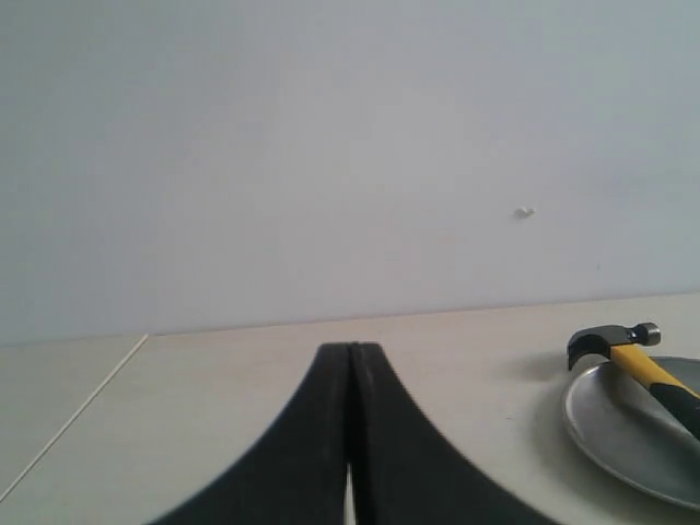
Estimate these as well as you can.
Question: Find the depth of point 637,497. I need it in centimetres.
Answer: Point 637,497 sits about 38.6 cm away.

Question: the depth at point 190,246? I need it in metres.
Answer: Approximately 0.700 m.

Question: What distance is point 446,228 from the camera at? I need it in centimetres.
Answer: 68.3 cm, roughly.

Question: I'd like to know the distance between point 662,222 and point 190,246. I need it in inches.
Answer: ~23.4 in

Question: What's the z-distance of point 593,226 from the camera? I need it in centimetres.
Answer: I'd estimate 67.7 cm.

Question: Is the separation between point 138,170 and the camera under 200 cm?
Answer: yes

